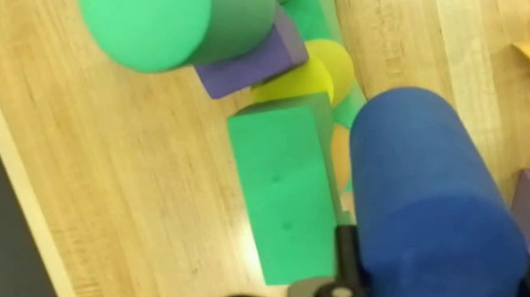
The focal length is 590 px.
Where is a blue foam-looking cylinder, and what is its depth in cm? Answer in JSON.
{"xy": [435, 217], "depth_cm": 13.9}
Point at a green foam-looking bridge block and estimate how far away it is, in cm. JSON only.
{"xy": [284, 193], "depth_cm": 24.2}
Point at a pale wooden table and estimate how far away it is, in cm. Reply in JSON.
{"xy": [122, 217], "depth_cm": 48.5}
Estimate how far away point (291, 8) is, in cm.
32.2
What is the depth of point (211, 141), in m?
0.448
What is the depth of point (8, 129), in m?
0.482
